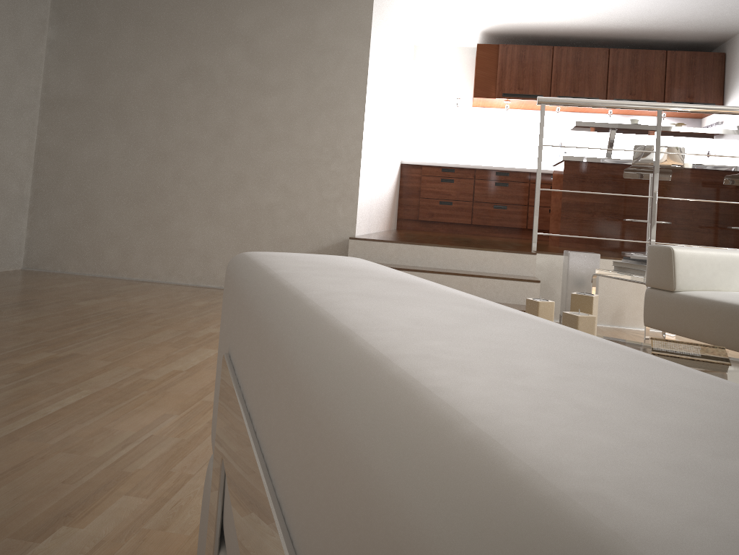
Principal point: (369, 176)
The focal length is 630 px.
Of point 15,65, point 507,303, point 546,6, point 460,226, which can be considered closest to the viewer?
point 507,303

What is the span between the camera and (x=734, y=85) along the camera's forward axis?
22.0 feet

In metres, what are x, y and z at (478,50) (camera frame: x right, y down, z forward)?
(1.27, -1.47, 7.37)

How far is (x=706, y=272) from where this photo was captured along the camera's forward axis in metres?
2.90

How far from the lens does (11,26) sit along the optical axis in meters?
4.45

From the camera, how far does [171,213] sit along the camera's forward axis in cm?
460

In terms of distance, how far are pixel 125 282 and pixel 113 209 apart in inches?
22.9

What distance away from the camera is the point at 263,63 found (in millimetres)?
4580

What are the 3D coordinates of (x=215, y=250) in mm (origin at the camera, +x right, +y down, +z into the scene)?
(-1106, 532, 4536)

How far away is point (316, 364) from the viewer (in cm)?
25

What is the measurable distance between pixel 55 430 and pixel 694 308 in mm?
2461

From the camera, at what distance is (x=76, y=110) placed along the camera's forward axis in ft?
15.6

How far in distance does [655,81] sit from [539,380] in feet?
25.0

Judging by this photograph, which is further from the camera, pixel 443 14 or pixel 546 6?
pixel 443 14

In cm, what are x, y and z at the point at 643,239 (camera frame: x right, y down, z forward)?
(232, 54, 536)

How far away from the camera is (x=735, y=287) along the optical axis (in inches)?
116

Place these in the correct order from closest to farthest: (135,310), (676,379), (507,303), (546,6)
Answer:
(676,379) → (135,310) → (507,303) → (546,6)

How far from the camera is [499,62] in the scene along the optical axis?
7303mm

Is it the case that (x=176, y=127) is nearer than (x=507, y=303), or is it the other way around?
(x=507, y=303)

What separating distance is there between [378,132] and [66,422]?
378 centimetres

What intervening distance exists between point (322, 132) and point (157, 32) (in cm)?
147

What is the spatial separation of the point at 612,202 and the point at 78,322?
4246mm
